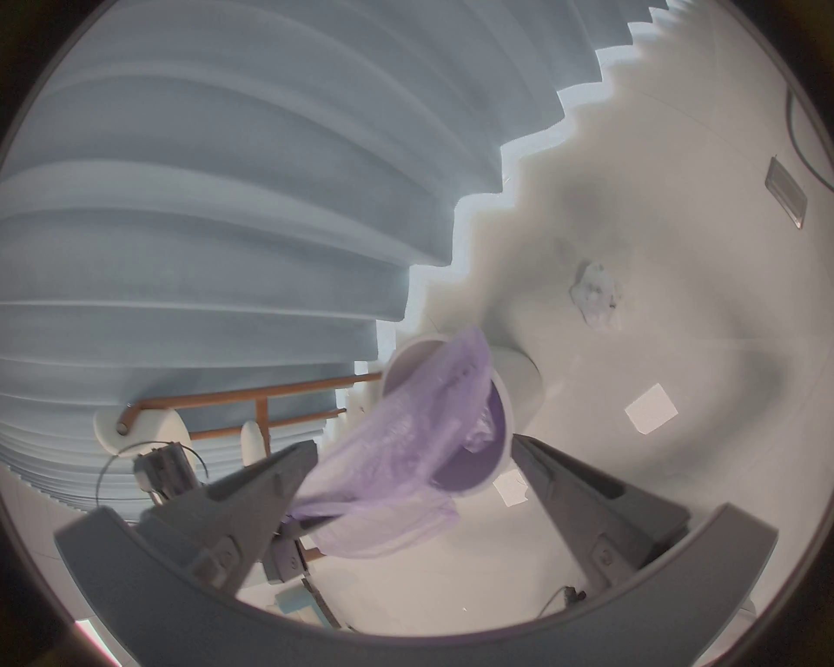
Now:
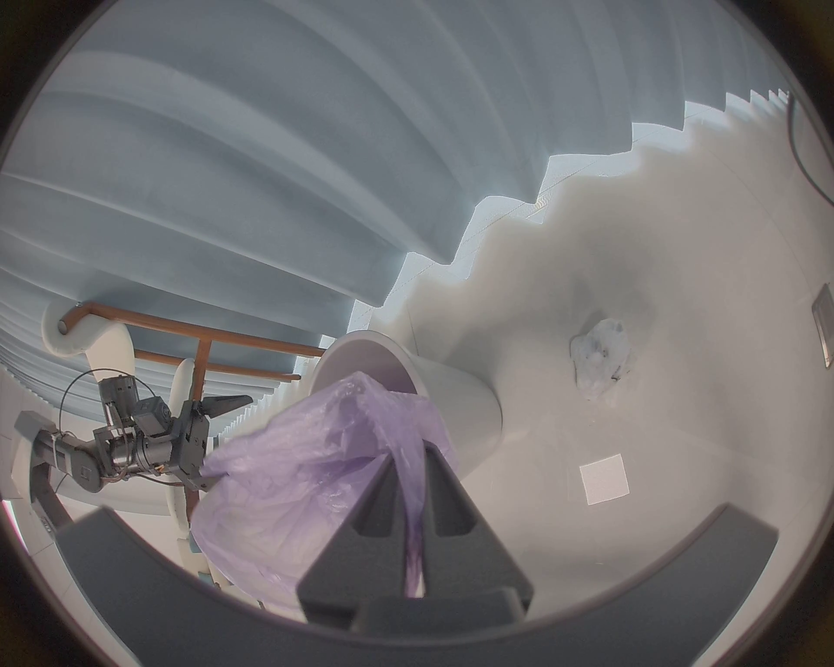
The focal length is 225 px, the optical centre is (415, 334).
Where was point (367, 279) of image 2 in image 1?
[385, 301]
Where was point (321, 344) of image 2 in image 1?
[356, 371]
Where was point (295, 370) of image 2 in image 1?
[338, 404]
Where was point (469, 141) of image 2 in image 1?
[434, 161]
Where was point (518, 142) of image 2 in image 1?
[474, 149]
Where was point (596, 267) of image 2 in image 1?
[569, 225]
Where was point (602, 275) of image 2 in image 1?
[576, 231]
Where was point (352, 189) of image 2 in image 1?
[360, 231]
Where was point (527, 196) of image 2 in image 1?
[495, 187]
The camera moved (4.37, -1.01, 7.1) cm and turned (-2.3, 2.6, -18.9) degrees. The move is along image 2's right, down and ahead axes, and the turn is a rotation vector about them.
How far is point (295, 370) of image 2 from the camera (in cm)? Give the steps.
Match in image 1: (338, 404)
Lens distortion: too large to triangulate
Estimated depth ~ 88.0 cm
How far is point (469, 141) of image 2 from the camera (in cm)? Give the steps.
Match in image 1: (434, 161)
Lens distortion: too large to triangulate
Estimated depth ~ 29.9 cm
